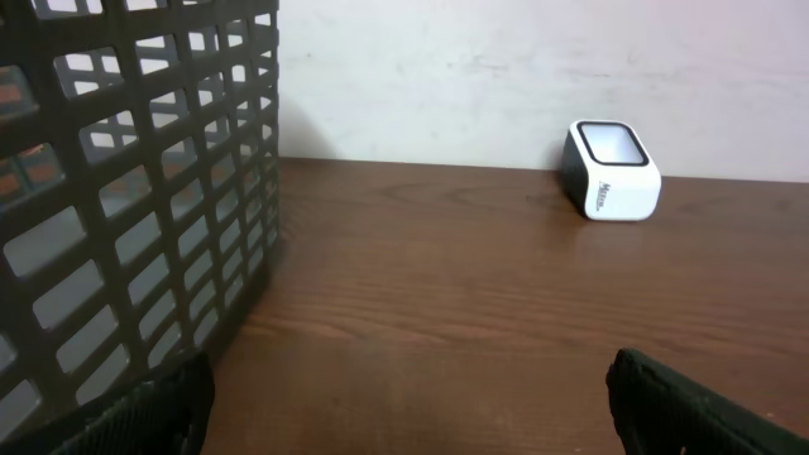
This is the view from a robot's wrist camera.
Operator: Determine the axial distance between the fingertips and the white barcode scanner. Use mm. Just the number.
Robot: 373
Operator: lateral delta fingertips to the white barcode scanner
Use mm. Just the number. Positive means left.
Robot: -230
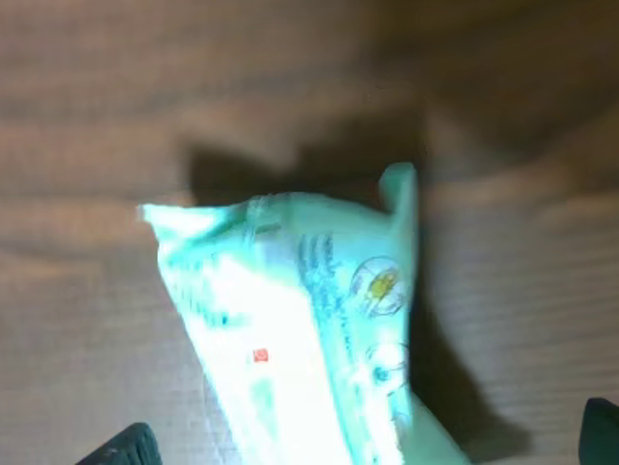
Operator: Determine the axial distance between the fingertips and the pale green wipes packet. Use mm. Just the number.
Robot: 40
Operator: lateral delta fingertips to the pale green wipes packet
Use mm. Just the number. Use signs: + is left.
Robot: +15
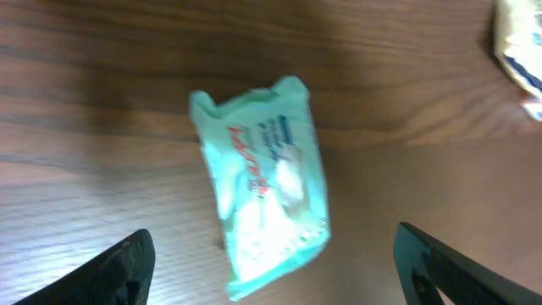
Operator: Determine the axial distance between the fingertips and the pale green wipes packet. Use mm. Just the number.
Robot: 65
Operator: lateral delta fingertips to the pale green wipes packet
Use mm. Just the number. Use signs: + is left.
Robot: +6
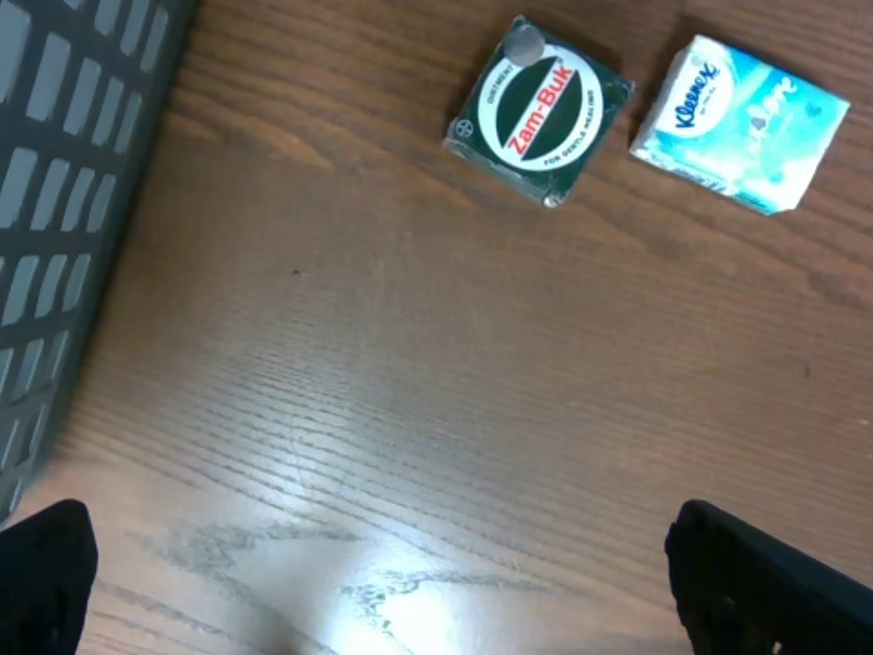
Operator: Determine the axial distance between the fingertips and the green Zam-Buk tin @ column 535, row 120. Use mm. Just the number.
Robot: 208
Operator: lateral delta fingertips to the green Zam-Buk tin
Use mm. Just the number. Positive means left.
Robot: -72
